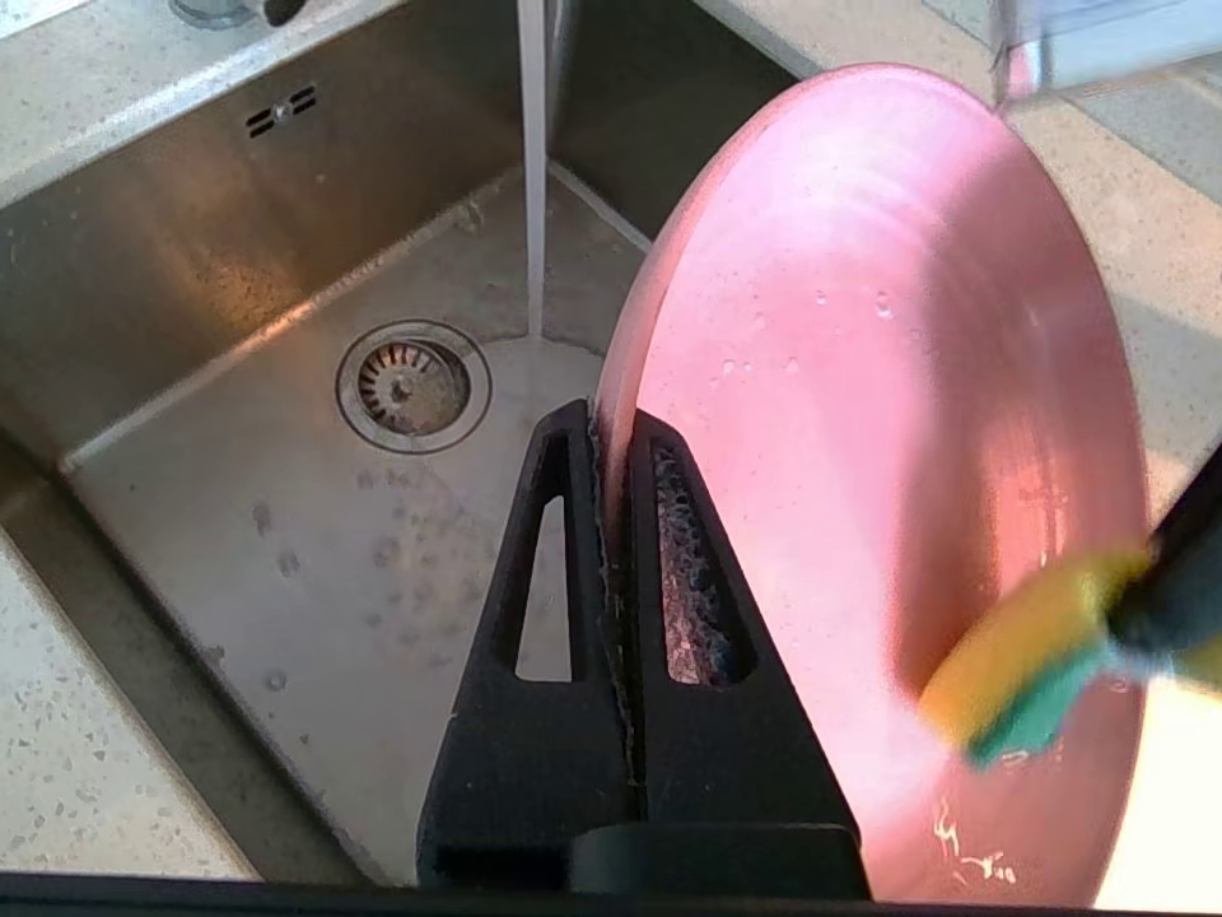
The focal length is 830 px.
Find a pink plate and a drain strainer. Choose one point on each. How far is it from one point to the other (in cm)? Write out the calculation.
Pink plate: pixel (867, 341), depth ≈ 21.5 cm
Drain strainer: pixel (415, 377), depth ≈ 62.2 cm
Offset in the image plane ≈ 17.1 cm
Depth offset = 62.2 - 21.5 = 40.7 cm
Total distance = sqrt(offset in the image plane^2 + depth offset^2) = sqrt(17.1^2 + 40.7^2) = 44.1 cm
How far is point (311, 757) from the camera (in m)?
0.501
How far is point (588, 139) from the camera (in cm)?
66.7
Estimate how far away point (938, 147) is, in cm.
19.7
